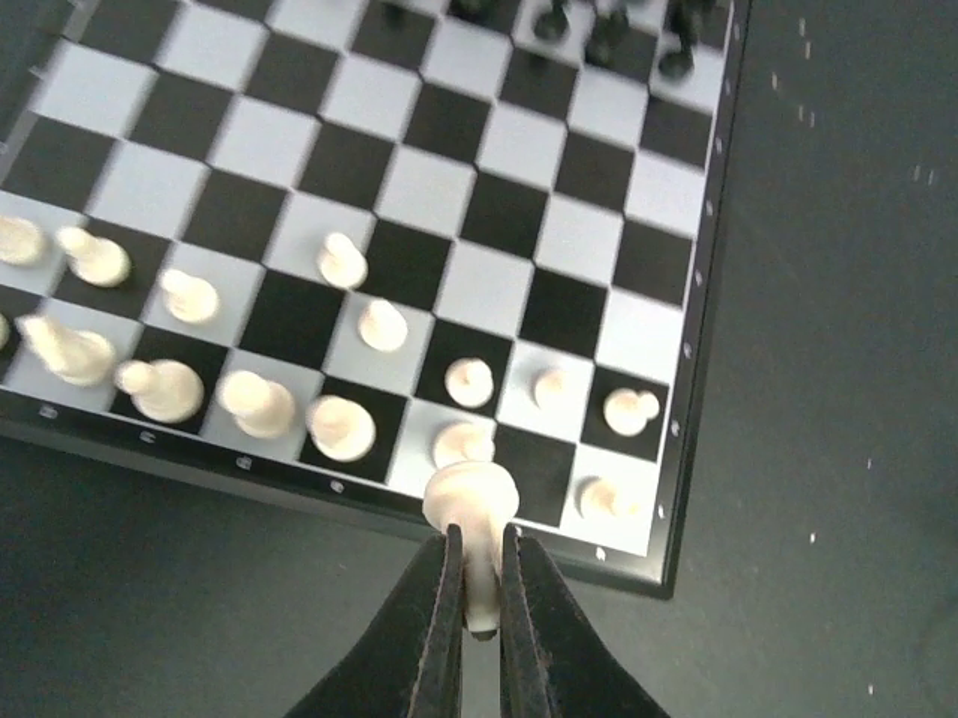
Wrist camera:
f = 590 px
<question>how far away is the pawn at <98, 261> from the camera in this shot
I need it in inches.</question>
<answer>7.5</answer>
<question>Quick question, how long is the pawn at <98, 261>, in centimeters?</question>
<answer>2.2</answer>
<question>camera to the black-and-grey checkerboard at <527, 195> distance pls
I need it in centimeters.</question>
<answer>23.3</answer>
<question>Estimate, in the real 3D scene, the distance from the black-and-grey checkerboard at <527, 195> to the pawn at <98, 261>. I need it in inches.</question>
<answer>6.1</answer>
